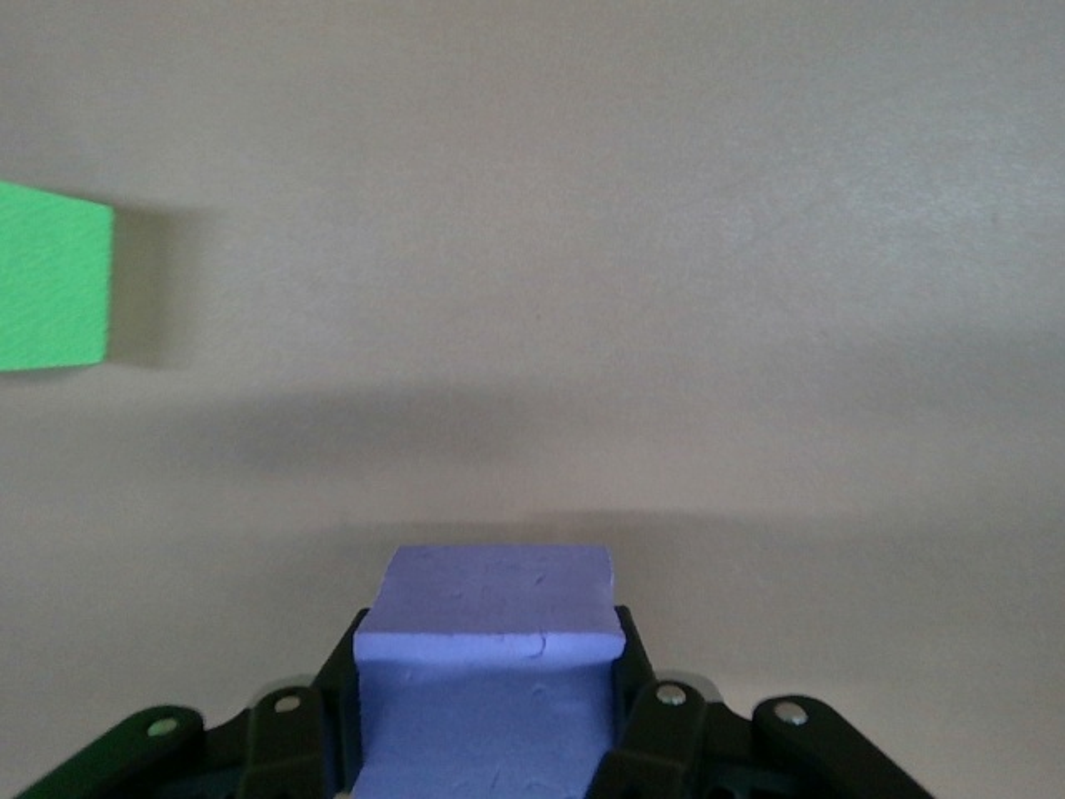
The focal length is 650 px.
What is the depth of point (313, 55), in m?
0.225
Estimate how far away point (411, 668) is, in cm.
12.5
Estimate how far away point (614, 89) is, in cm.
21.7
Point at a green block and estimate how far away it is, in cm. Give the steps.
Location: (54, 237)
Edges: (56, 197), (56, 365)
Span in the image = 365 - 197 = 168 px
Actual span ≈ 5.5 cm
Distance = focal length × actual span / span in the image = 650 × 5.5 / 168 = 21.3 cm
